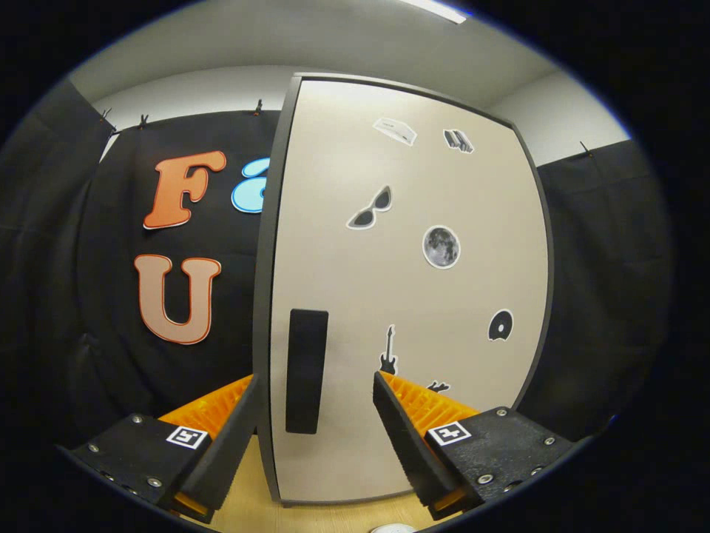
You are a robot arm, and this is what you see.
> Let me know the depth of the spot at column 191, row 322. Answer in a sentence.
It's about 55.8 cm away.
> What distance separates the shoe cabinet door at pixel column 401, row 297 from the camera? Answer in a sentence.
Its depth is about 21.4 cm.
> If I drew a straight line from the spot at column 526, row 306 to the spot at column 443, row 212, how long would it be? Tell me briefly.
About 17.3 cm apart.
